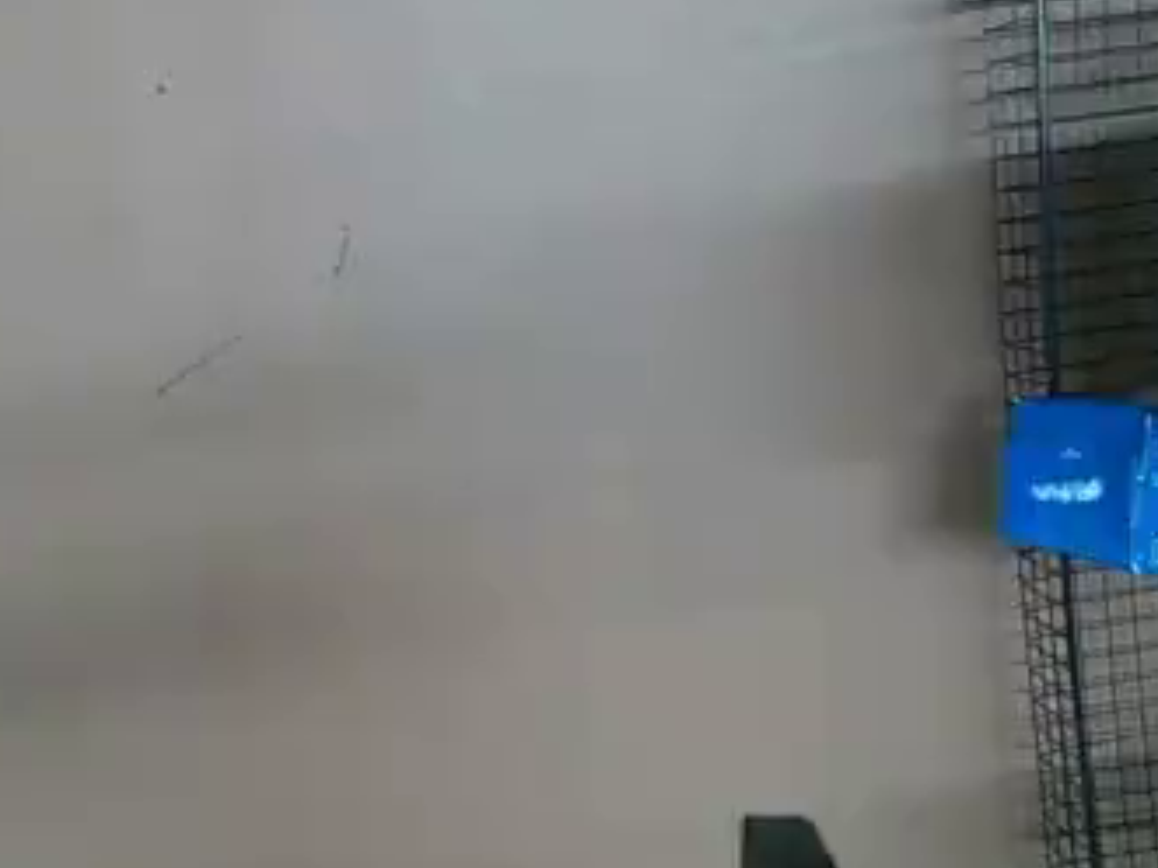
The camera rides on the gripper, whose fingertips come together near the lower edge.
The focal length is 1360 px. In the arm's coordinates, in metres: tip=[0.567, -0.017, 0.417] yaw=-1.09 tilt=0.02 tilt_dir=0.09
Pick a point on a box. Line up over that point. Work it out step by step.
Box: pixel (1135, 488)
Going straight down, the gripper lands at: (403, 393)
Offset right in the picture ≈ 0.247 m
Offset up in the picture ≈ -0.020 m
Picture right, in the arm's axes = (cos(yaw), sin(yaw)) = (cos(-1.09), sin(-1.09)) = (0.462, -0.887)
Picture up, in the arm's axes = (-sin(yaw), cos(yaw)) = (0.887, 0.462)
Move = offset right * picture right + offset up * picture up = 0.247 * (0.462, -0.887) + (-0.020) * (0.887, 0.462) = (0.096, -0.228) m
Goal = tip + move = (0.567, -0.017) + (0.096, -0.228) = (0.663, -0.245) m
Length of the move = sqrt(0.096^2 + (-0.228)^2) = 0.247 m
Lined up before moving (within 0.02 m)? 0.247 >= 0.02, so no
